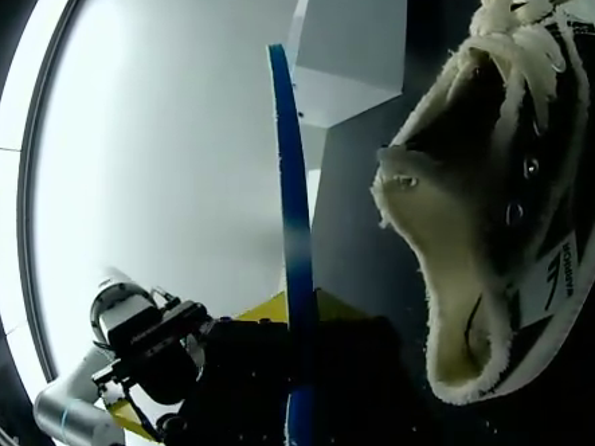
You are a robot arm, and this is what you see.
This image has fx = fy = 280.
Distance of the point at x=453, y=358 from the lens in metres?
0.133 meters.

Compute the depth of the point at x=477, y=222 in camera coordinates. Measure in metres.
0.074 meters.

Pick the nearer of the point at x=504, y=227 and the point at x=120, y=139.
The point at x=504, y=227.

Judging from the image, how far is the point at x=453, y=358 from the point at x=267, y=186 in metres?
1.474 meters.

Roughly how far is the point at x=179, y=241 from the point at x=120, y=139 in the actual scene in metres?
0.703 meters.

